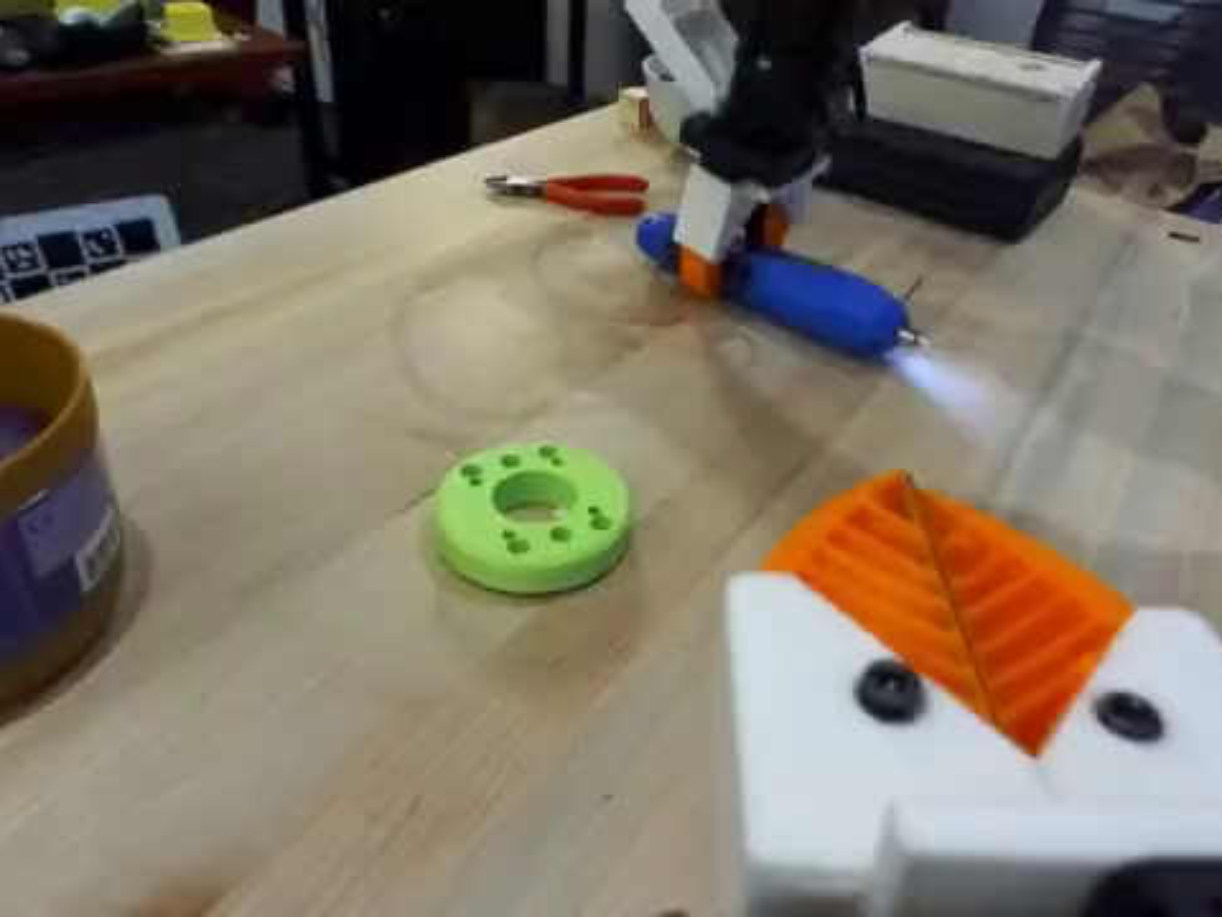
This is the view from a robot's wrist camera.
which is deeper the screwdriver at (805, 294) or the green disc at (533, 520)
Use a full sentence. Of the screwdriver at (805, 294) and the green disc at (533, 520), the one with the larger depth is the screwdriver.
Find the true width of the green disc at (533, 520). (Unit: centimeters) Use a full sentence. The green disc at (533, 520) is approximately 8.4 cm in width.
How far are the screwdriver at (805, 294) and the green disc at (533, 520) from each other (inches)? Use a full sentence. The Euclidean distance from the screwdriver at (805, 294) to the green disc at (533, 520) measures 10.0 in.
